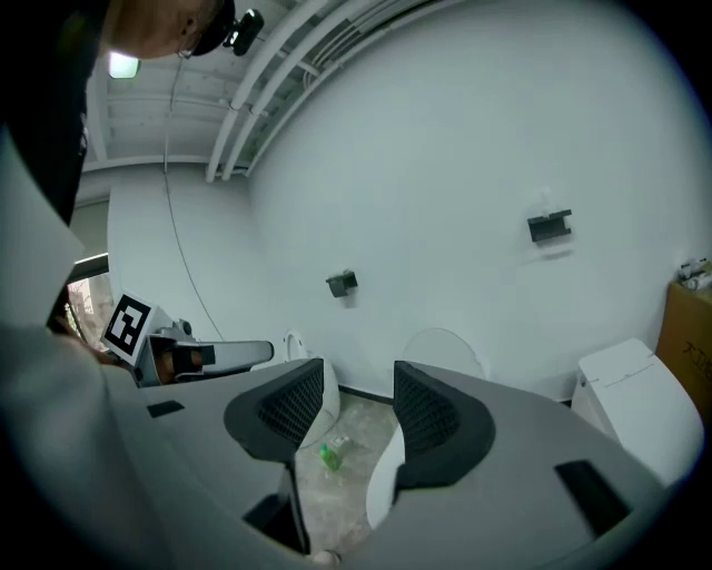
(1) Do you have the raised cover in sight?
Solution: yes
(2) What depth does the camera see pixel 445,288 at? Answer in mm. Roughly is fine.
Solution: 795 millimeters
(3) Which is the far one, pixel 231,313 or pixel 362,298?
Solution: pixel 231,313
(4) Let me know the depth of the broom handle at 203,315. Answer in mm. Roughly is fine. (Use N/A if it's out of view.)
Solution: N/A
